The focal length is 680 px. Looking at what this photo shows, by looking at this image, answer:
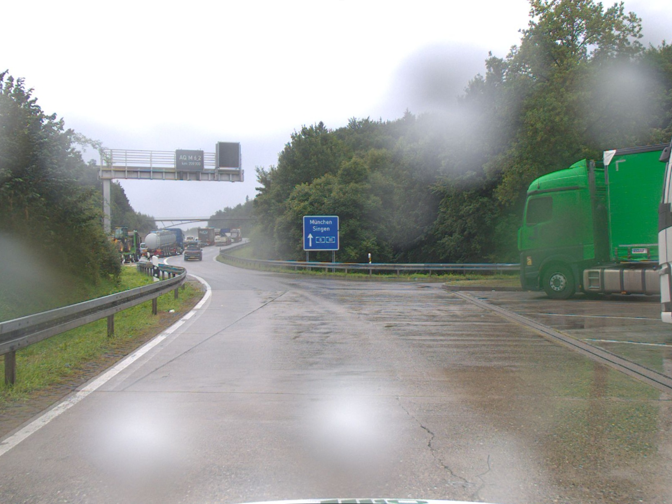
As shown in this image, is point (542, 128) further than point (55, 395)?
Yes

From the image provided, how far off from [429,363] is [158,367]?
3502 mm

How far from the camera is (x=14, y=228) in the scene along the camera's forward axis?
17.5 metres

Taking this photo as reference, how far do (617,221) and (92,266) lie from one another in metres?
16.0

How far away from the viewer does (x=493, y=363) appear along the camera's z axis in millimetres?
9090

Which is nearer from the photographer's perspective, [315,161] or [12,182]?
[12,182]

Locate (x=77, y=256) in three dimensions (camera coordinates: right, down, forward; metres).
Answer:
(-8.22, 0.14, 21.60)

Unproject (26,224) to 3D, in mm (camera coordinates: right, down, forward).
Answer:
(-8083, -694, 17744)

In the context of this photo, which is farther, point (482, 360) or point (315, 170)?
point (315, 170)

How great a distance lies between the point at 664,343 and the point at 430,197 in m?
49.5

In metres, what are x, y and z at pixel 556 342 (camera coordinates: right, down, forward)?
(3.59, 1.41, 11.06)

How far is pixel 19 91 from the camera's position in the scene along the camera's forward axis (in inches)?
632

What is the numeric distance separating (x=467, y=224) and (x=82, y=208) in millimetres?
35073

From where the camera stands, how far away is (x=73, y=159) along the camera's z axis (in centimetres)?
2054

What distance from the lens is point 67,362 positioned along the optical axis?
8314 mm

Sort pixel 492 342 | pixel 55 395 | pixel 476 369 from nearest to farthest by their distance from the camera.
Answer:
1. pixel 55 395
2. pixel 476 369
3. pixel 492 342

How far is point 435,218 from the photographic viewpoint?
6021cm

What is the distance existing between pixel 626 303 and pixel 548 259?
3408 millimetres

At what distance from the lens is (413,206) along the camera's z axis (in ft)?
217

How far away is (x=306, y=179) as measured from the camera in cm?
6124

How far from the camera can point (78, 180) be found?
18.0 metres

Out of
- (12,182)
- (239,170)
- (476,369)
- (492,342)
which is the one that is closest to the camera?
(476,369)

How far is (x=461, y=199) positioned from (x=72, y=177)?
36653 millimetres
